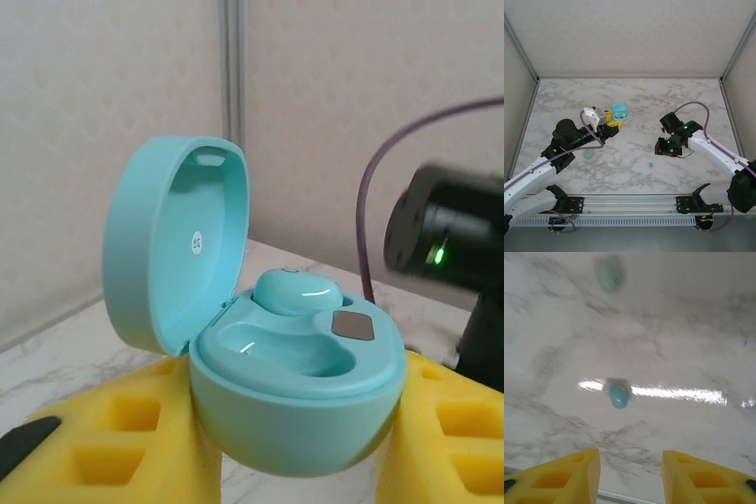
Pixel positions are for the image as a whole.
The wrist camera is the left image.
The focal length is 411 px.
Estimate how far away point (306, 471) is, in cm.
6.3
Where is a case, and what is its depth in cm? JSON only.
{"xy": [297, 389], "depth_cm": 5.8}
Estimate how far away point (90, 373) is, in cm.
52.2
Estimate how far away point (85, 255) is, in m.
0.660
